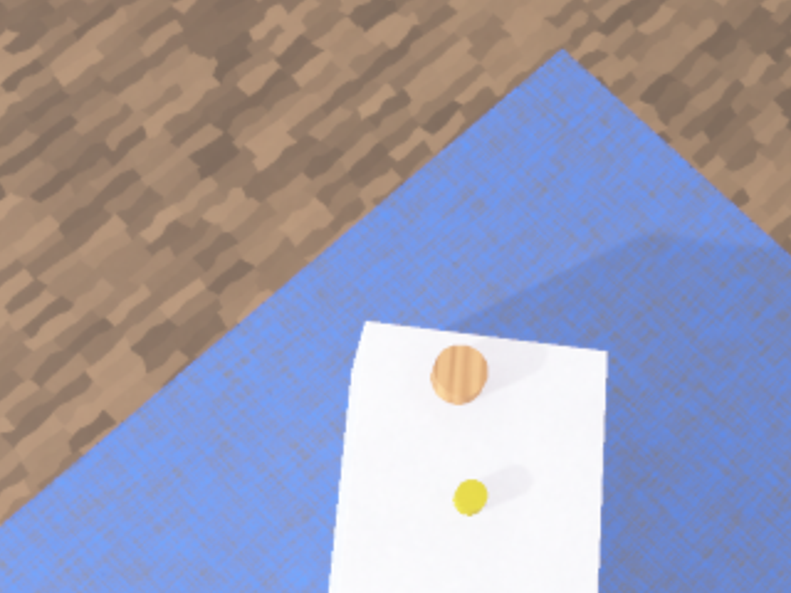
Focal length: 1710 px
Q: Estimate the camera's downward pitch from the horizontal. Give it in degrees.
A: 66 degrees.
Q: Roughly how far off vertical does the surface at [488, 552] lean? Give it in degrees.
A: 90 degrees.
